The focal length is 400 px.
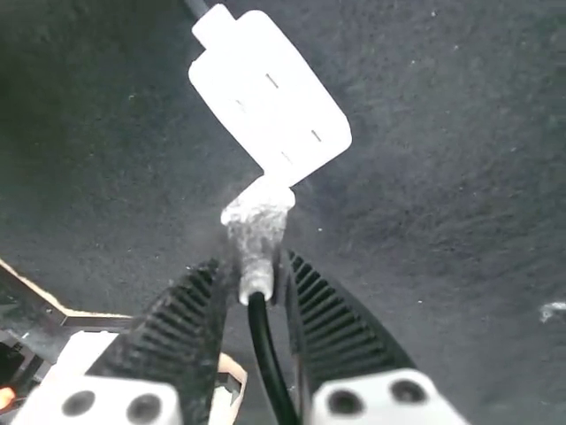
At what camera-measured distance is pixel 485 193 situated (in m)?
0.153

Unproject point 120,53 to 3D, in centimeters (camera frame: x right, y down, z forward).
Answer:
(-5.4, -5.2, 13.8)

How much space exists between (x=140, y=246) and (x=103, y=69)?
0.258ft

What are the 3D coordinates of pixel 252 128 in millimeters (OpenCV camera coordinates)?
(-9, -28, 144)

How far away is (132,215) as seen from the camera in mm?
175

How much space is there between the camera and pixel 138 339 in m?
0.091

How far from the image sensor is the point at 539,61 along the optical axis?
0.126m

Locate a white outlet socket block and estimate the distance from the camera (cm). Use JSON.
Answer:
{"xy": [270, 98], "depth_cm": 13.9}

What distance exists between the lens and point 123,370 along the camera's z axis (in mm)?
83

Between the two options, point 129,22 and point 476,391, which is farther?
point 476,391

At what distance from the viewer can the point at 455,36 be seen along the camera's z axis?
0.124m

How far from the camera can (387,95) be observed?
136 mm

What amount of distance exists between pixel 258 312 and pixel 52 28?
0.381 ft

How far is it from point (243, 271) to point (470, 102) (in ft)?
0.307

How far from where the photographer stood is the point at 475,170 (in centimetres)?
14.8

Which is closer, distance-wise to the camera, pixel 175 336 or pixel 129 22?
pixel 175 336

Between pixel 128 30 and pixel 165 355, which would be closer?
pixel 165 355

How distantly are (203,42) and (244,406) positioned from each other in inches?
8.64

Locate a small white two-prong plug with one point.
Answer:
(257, 217)
